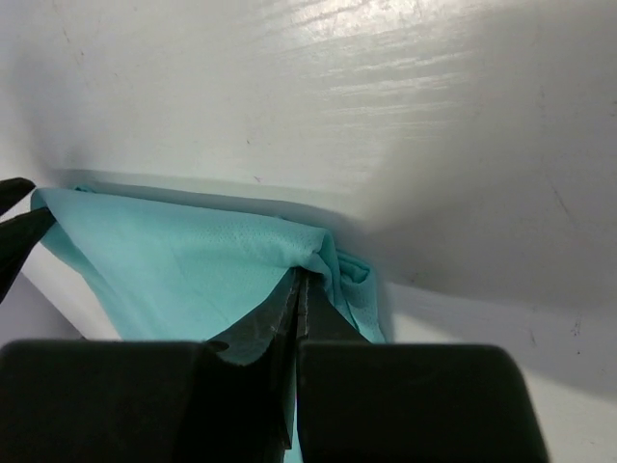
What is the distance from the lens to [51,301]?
0.668m

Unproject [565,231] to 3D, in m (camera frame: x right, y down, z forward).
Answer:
(0.058, 0.001, 0.087)

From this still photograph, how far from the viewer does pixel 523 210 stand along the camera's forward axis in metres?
0.090

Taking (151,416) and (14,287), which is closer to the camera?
(151,416)

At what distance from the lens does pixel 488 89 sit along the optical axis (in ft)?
0.255

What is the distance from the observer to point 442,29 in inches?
2.97

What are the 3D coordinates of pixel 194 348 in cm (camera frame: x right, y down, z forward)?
(-1.1, 1.1, 3.4)

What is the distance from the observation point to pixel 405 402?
0.100ft

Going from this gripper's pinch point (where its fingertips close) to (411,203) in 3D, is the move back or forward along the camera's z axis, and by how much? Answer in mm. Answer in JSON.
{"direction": "back", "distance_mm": 43}

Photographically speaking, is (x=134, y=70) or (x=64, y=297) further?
(x=64, y=297)

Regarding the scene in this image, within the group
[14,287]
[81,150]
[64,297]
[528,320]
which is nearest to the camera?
[528,320]

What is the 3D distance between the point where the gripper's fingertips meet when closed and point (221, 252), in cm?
3.7

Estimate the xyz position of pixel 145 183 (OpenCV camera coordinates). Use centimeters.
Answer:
(-8.5, -2.2, 18.7)

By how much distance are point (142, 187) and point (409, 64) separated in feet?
0.503

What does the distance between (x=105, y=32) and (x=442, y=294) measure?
0.483ft

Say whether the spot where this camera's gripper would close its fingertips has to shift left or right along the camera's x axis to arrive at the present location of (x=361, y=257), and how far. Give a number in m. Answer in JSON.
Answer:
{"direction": "right", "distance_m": 0.021}

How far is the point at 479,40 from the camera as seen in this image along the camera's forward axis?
0.073 m

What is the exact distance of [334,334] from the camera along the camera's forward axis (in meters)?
0.083

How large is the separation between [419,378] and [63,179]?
0.282 metres

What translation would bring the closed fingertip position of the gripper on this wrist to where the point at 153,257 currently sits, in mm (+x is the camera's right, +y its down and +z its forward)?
(-78, -4, 45)

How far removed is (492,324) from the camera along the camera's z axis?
11.8cm

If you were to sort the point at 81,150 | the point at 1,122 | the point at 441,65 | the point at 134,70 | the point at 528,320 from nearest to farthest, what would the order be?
1. the point at 441,65
2. the point at 528,320
3. the point at 134,70
4. the point at 81,150
5. the point at 1,122

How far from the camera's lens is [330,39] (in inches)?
3.52

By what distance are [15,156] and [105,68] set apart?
18.5 centimetres

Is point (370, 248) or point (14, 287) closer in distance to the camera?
point (370, 248)

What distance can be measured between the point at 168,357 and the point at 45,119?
0.230 metres

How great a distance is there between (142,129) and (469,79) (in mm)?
132
